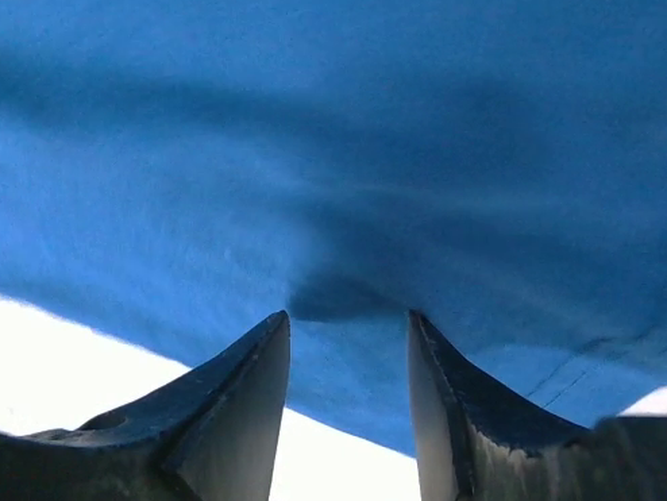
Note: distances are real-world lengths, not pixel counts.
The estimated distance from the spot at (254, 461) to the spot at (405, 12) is 9 cm.
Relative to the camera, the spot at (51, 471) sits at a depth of 5 cm.
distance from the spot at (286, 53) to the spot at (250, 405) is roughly 7 cm
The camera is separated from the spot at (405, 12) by 9 cm.
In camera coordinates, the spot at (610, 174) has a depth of 10 cm.
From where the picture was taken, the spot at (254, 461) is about 11 cm away.
